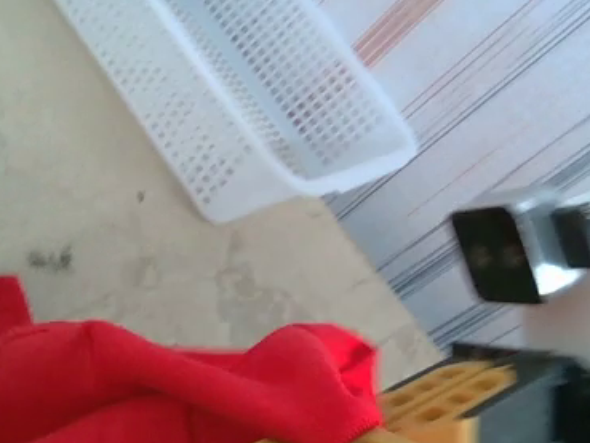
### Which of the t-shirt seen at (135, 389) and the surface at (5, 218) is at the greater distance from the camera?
The surface at (5, 218)

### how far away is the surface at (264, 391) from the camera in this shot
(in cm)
Roughly 9.9 cm

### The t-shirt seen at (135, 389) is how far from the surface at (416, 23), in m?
Roughly 0.578 m

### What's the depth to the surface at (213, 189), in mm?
Roughly 476 mm

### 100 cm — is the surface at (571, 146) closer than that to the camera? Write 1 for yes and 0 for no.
1

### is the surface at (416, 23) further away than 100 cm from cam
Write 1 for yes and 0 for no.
0

